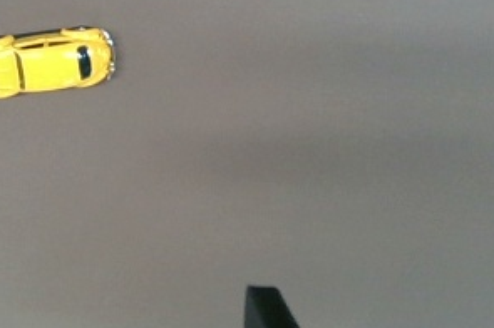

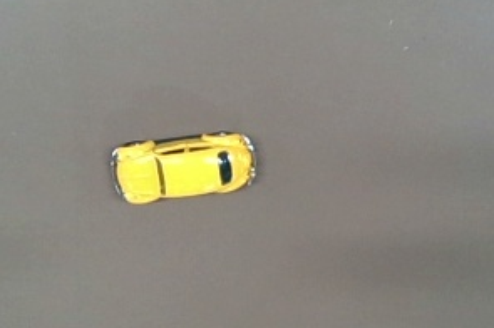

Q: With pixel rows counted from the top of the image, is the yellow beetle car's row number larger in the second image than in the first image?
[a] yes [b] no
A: a
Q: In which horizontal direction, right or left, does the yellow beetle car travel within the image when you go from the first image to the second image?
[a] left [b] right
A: b
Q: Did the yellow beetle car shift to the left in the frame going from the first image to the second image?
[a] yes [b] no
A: b
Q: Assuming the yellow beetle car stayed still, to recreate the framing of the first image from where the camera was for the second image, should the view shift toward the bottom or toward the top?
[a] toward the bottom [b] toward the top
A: a
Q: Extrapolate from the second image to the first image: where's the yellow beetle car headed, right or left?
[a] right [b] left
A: b
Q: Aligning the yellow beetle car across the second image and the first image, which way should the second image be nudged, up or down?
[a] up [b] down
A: a
